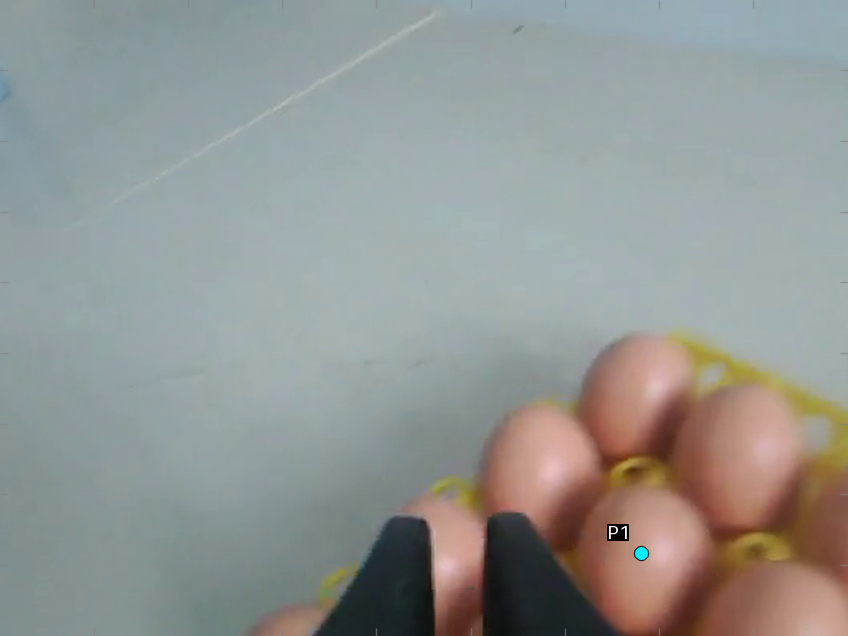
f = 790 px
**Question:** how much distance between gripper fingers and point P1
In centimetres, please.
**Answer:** Around 13.0cm.

